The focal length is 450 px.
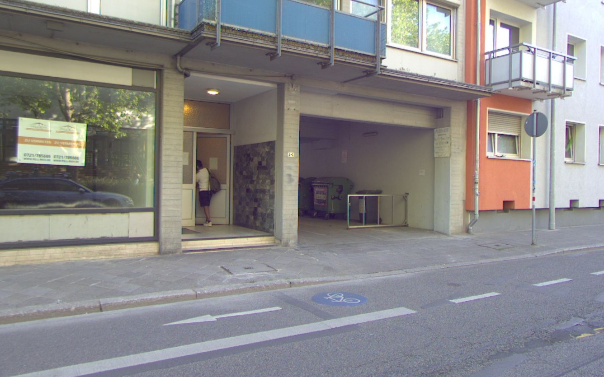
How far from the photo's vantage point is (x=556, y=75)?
12.7m

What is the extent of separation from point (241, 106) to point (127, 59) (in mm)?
3629

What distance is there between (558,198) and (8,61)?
15.5 metres

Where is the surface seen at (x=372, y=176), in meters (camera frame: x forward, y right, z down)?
(15.04, 2.35, -0.39)

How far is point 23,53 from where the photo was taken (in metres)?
6.89

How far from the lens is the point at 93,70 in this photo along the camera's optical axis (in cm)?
743

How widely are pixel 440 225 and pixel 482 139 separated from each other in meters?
2.64

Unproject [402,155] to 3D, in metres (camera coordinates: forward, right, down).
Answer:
(13.89, 3.08, -0.99)

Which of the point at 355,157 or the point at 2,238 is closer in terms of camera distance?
the point at 2,238

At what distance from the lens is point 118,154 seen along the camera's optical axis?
11155 millimetres

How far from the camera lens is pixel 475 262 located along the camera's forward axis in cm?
880

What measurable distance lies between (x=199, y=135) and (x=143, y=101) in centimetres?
291

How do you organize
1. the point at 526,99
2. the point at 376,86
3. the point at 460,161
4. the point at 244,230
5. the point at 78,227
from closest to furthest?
1. the point at 78,227
2. the point at 244,230
3. the point at 376,86
4. the point at 460,161
5. the point at 526,99

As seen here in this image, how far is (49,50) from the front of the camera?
7054 mm

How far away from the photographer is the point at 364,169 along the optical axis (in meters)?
15.4

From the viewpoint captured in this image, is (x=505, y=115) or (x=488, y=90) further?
(x=505, y=115)

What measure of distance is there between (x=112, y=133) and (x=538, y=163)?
1285 cm

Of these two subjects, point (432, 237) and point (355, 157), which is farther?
point (355, 157)

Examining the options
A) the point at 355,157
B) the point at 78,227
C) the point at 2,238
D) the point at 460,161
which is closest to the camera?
the point at 2,238

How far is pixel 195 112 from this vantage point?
10.9m

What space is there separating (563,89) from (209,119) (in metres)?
10.1

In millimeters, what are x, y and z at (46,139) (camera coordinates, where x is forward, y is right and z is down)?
(7121, -4213, -775)

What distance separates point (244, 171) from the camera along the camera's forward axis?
1085cm
